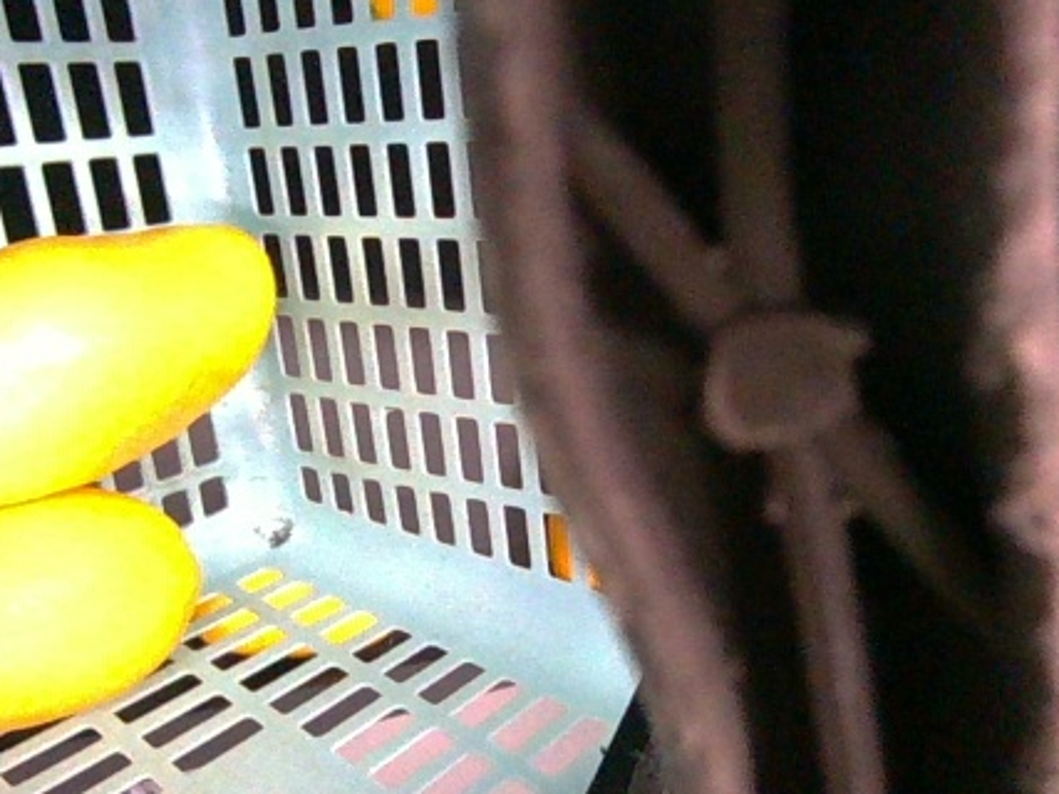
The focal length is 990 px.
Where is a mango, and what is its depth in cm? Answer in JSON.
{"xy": [55, 361], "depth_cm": 23.4}
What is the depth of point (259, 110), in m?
0.301
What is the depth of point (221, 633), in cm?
31.3
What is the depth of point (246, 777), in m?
0.252
